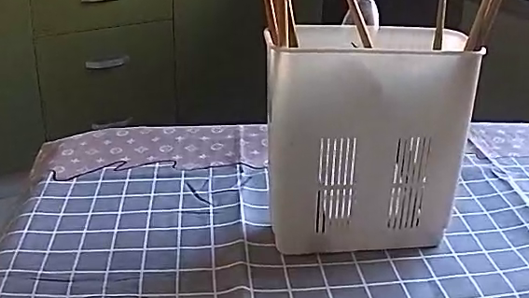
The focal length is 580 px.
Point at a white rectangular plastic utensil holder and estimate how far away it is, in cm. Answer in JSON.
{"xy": [365, 128], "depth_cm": 38.1}
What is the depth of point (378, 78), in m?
0.364
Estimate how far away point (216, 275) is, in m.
0.402
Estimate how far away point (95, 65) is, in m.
1.761
